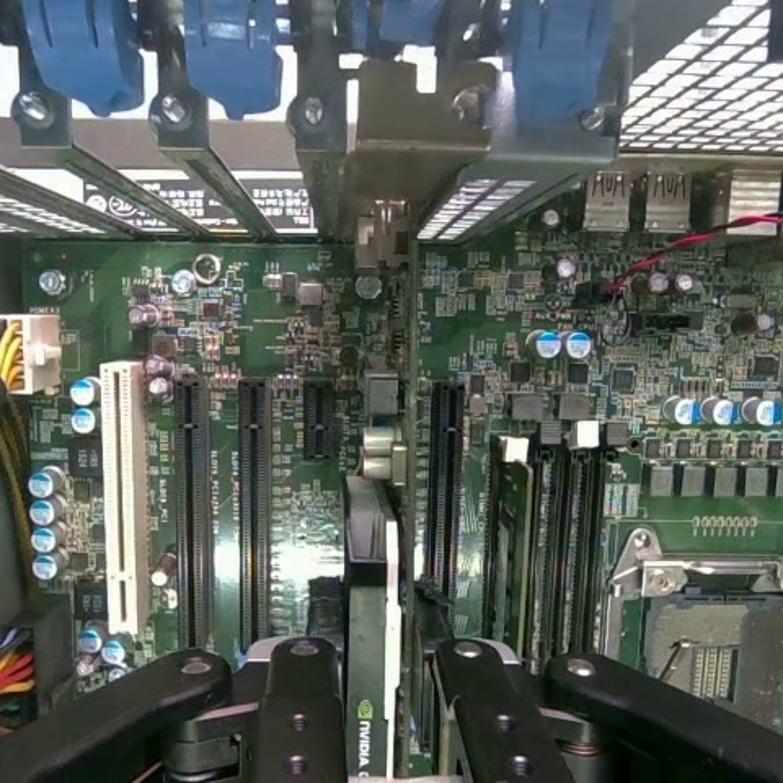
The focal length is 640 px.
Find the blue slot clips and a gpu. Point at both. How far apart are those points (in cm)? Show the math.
Blue slot clips: pixel (224, 49), depth ≈ 8.0 cm
Gpu: pixel (371, 620), depth ≈ 12.3 cm
Gap in the image plane ≈ 8.9 cm
Depth gap = 12.3 - 8.0 = 4.3 cm
Total distance = sqrt(gap in the image plane^2 + depth gap^2) = sqrt(8.9^2 + 4.3^2) = 9.9 cm
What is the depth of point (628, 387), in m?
0.207
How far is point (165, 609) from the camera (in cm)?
21.4
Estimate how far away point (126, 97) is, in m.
0.087
